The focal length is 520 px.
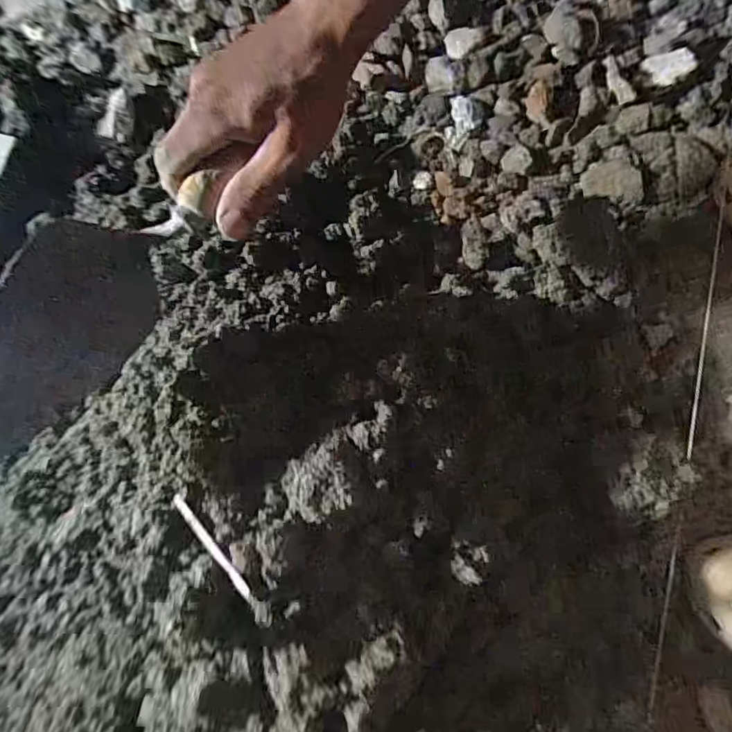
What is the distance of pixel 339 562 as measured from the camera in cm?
32.9

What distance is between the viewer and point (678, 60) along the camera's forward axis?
518mm

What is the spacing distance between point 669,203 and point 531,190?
129 mm

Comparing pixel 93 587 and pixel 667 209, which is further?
pixel 667 209

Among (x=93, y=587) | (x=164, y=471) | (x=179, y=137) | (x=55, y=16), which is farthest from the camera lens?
(x=55, y=16)

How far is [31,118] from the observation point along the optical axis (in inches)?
19.20

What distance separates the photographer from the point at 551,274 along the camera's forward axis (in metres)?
0.465

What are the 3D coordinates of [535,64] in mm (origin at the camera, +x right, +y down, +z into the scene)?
(168, -298, 518)

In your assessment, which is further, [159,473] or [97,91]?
[97,91]

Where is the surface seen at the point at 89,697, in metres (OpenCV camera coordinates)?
(-0.197, 0.236, 0.372)

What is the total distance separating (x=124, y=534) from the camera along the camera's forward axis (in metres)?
0.351

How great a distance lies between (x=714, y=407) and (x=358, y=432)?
0.337 m

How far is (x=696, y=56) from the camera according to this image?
51.8 cm

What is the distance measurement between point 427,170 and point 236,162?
257mm

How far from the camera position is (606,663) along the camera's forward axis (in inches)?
15.57

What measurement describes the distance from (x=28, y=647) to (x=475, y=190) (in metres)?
0.532

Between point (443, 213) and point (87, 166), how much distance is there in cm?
33.8

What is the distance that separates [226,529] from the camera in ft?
1.033

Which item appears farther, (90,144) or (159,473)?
(90,144)

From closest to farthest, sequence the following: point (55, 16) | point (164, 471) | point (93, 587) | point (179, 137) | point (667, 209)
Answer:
point (179, 137) → point (164, 471) → point (93, 587) → point (667, 209) → point (55, 16)

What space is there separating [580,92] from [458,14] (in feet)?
0.472

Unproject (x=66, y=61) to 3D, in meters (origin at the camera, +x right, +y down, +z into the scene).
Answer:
(-0.312, -0.318, 0.546)

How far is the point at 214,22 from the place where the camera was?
54.4cm
